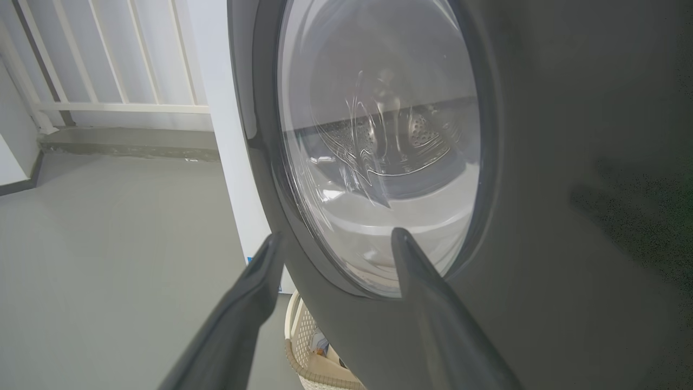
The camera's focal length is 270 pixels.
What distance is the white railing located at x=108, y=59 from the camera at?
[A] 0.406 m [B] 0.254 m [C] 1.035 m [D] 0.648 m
C
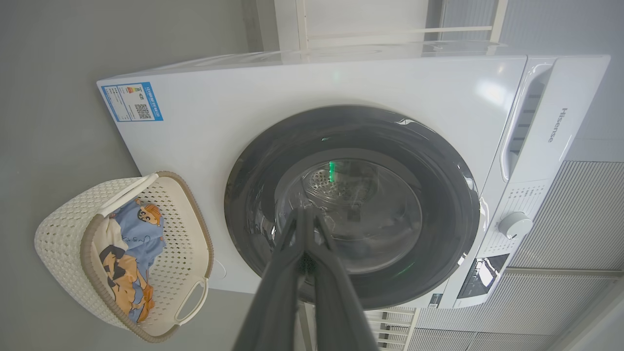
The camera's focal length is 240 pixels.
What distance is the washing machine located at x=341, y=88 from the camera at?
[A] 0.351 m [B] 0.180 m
A
